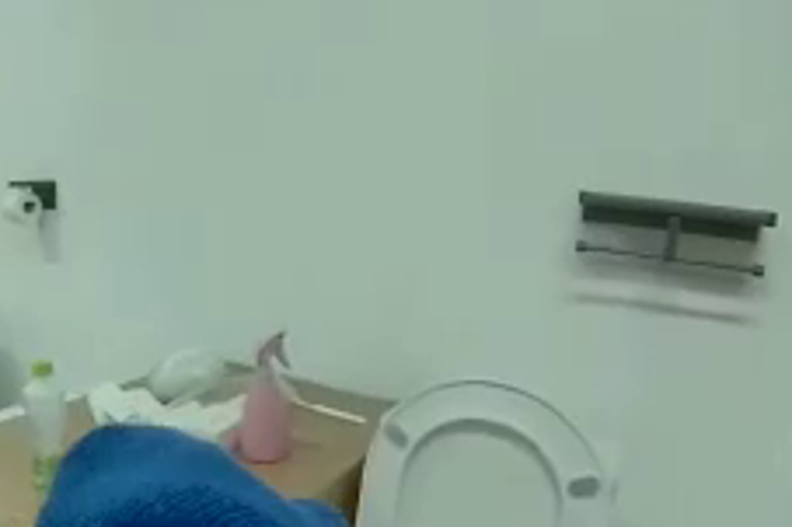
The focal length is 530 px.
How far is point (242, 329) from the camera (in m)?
1.291
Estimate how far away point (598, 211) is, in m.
0.817
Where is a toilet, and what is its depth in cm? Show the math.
Pixel: (483, 486)
Edges: (367, 458), (608, 516)
Apparent size = √((608 − 367)² + (516 − 458)²) = 248 px
Physical size ≈ 35.6 cm
Depth = focal length × physical size / apparent size = 530 × 35.6 / 248 = 76.1 cm
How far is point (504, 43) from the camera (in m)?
0.858
